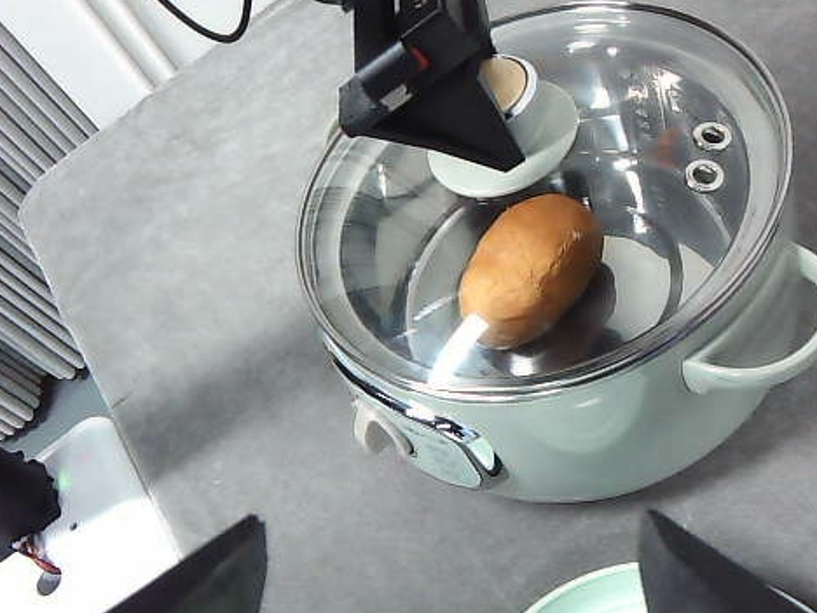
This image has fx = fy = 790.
(1) Tell me the distance between the camera and the lid at <676, 159>. Use inches. No need to be exact.
Solution: 17
(2) Does the potato measure less than 2.1 inches from side to side?
Solution: no
(3) I'm wondering how far the lid at <676, 159> is from the potato at <533, 264>. Use inches. No need to be exact.
Solution: 4
(4) What is the distance between the camera and the potato? Use inches. No need to be exact.
Solution: 16
